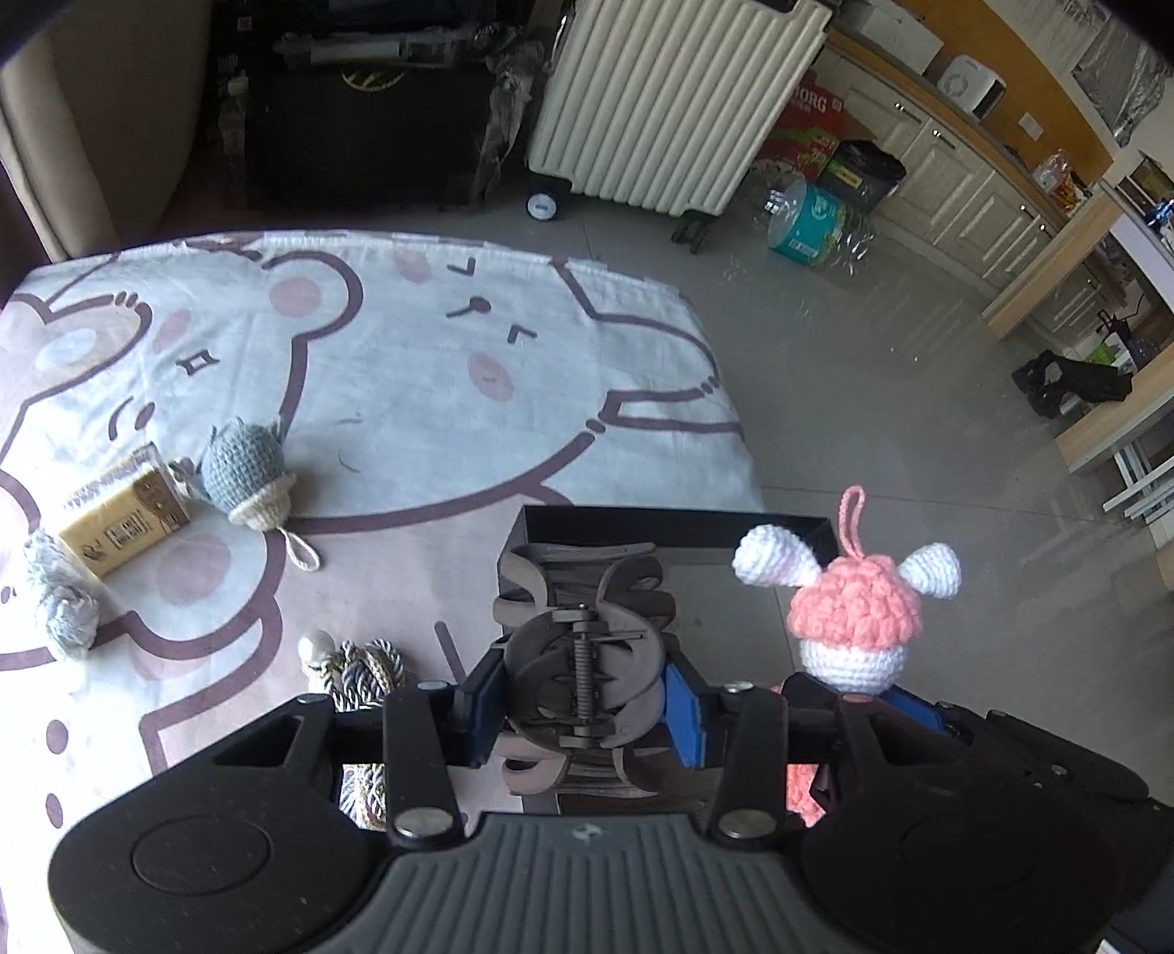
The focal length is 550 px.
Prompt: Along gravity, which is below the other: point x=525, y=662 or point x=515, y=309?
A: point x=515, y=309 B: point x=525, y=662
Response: A

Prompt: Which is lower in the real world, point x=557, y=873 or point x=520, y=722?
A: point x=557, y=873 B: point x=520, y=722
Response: B

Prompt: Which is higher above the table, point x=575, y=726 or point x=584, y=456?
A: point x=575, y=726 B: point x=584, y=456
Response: A

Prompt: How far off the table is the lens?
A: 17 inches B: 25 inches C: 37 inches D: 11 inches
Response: D

